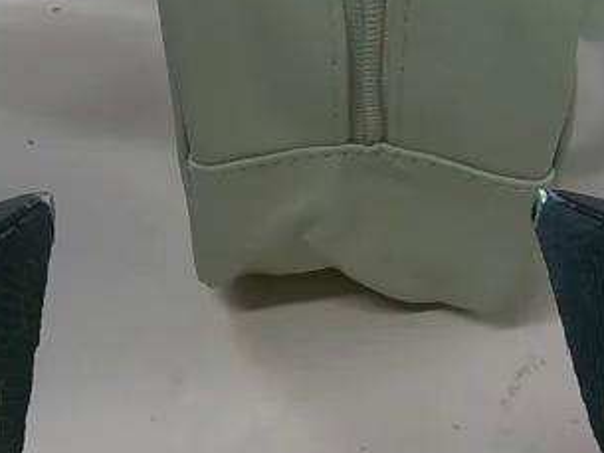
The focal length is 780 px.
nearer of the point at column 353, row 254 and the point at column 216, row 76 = point at column 216, row 76
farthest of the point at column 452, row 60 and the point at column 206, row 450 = point at column 206, row 450
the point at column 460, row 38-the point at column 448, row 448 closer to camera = point at column 460, row 38
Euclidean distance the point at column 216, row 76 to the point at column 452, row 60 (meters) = 0.055
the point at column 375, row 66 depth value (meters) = 0.179
